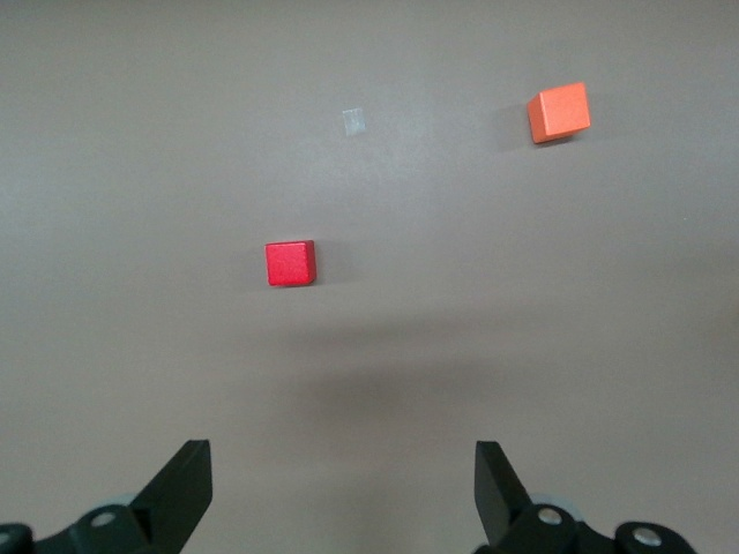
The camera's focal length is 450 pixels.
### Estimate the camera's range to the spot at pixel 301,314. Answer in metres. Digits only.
0.58

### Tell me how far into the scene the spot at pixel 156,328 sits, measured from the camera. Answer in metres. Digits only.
0.59

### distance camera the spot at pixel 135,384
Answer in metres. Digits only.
0.60

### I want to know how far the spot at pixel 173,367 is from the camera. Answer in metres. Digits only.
0.60

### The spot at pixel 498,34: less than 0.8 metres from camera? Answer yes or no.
Yes

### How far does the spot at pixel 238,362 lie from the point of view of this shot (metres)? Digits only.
0.59

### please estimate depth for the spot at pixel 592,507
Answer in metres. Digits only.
0.59

